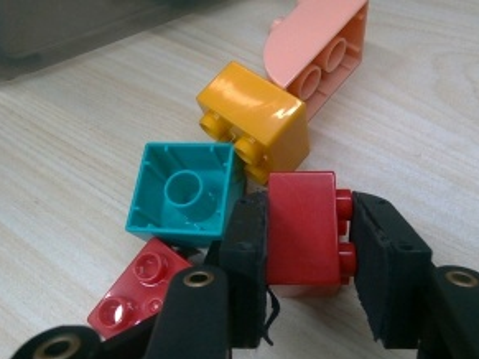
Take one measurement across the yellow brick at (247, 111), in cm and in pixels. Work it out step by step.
Real size ≈ 4.2 cm
Opposite edges: (214, 78), (299, 163)
Size in pixels = √((299 − 214)² + (163 − 78)²) = 120 px
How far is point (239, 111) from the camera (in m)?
0.113
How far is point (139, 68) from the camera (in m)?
0.167
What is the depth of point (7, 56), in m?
0.157
